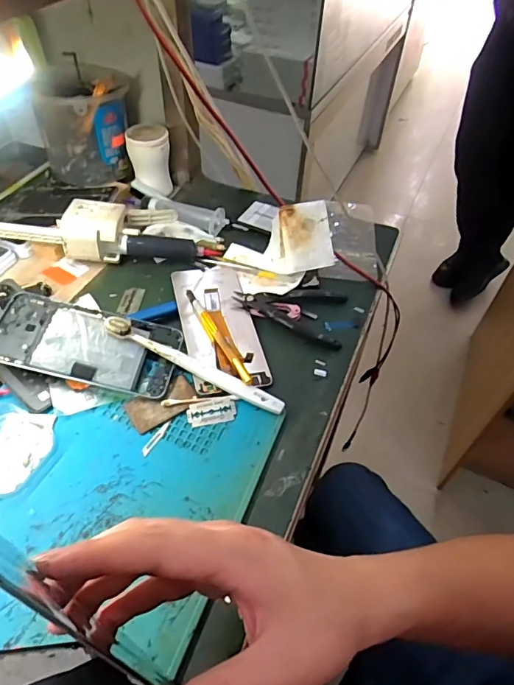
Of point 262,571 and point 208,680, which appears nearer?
point 208,680

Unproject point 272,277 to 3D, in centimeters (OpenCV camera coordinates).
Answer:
(1.8, -7.4, 51.6)

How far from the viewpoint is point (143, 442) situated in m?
0.385

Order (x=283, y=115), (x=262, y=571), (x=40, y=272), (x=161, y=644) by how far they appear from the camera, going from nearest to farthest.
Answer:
(x=262, y=571), (x=161, y=644), (x=40, y=272), (x=283, y=115)

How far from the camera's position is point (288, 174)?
4.100 ft

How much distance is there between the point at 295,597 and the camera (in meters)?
0.205

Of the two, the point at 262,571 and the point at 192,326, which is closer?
the point at 262,571

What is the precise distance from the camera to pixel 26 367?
40.4cm

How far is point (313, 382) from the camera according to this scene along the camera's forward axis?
430 millimetres

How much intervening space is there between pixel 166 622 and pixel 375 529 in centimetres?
35.0

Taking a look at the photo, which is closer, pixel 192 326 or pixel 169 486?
pixel 169 486

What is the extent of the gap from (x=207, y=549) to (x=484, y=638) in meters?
0.213

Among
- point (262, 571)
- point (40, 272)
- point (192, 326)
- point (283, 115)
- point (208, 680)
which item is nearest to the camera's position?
point (208, 680)

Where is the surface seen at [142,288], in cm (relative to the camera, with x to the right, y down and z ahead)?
(-12.8, -6.1, 50.8)

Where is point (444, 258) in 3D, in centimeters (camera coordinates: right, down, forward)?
(70.6, -31.5, 170.9)

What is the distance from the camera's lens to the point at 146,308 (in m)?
0.493

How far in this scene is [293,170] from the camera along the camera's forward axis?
4.074 ft

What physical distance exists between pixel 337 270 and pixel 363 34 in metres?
1.163

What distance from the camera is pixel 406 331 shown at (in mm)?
1757

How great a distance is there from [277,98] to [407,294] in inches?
35.94

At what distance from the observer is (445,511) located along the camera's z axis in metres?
1.149

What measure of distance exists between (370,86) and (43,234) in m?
2.025

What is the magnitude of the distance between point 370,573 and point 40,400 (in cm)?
30.7
